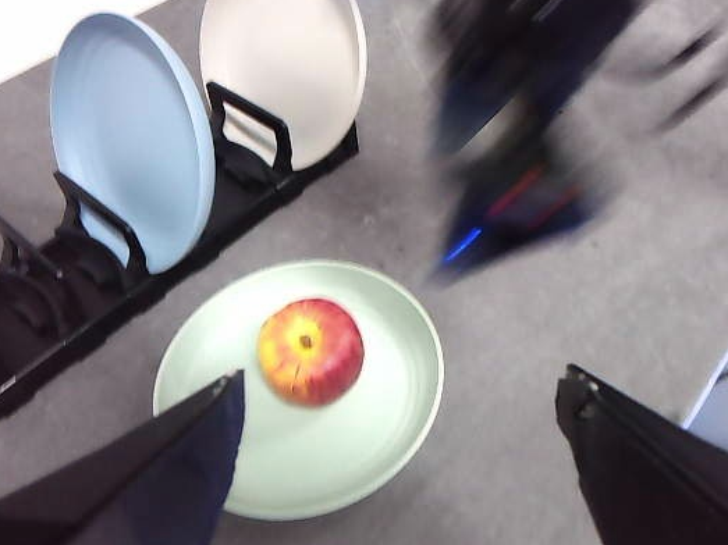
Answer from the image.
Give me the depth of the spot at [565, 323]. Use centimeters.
48.0
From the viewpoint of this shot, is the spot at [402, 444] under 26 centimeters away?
no
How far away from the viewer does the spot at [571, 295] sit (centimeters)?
49.5
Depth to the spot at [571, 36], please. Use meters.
0.250
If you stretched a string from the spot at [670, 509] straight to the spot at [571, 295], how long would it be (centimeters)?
42.5
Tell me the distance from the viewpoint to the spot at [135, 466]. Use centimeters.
9.3
